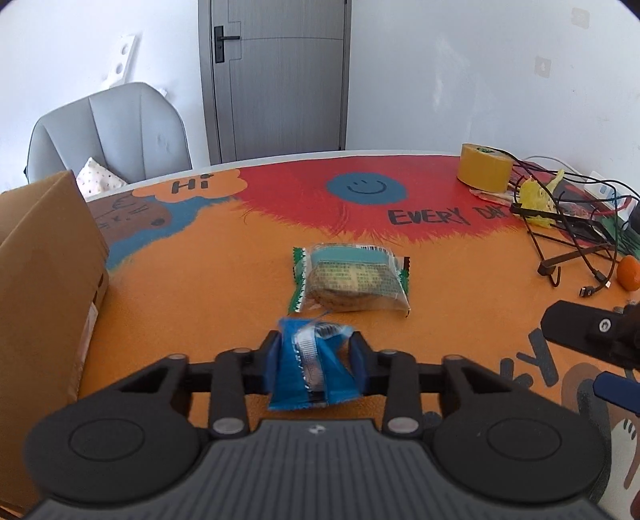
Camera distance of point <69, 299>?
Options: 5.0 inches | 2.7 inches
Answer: 5.0 inches
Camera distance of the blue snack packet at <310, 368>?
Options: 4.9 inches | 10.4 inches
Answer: 4.9 inches
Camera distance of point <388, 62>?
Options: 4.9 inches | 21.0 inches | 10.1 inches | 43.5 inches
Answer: 43.5 inches
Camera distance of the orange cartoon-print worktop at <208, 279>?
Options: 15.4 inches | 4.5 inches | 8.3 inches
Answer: 8.3 inches
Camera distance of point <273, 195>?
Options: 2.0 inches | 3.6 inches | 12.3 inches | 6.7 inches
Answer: 12.3 inches
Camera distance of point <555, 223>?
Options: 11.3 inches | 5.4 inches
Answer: 11.3 inches
